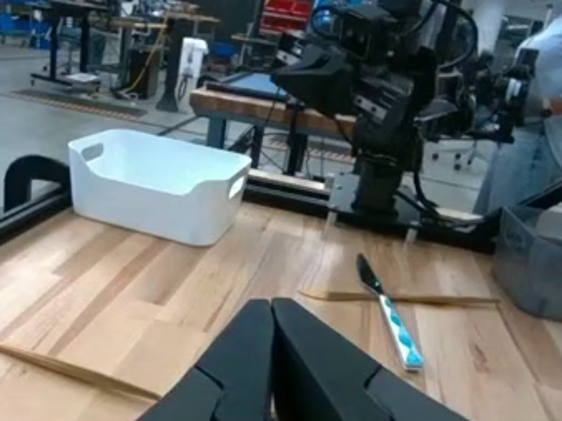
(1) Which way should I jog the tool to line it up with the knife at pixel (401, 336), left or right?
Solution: Right
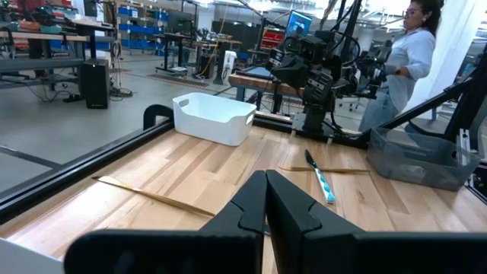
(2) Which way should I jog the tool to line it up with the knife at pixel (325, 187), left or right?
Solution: Right
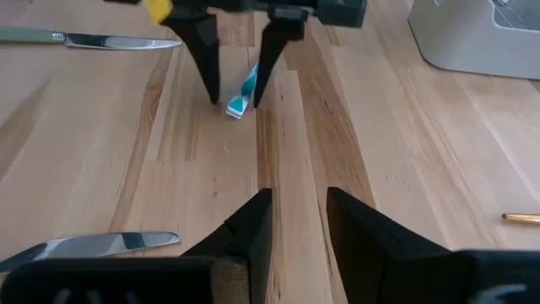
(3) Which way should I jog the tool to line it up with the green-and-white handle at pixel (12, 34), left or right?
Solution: Left
